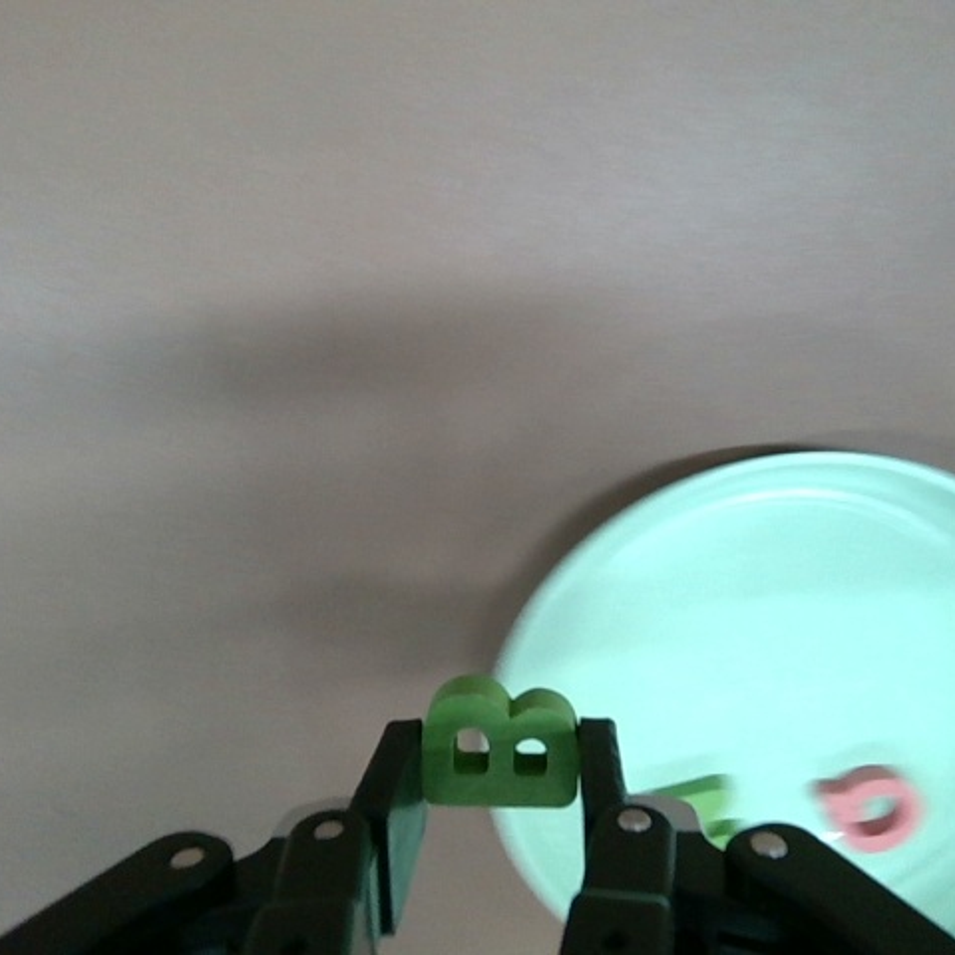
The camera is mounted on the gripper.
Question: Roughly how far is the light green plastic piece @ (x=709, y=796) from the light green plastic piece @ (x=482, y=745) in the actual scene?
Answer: 14.2cm.

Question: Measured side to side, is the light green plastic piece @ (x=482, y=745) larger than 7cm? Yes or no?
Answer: No.

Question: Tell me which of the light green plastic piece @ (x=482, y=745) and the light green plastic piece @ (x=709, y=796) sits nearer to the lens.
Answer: The light green plastic piece @ (x=482, y=745).

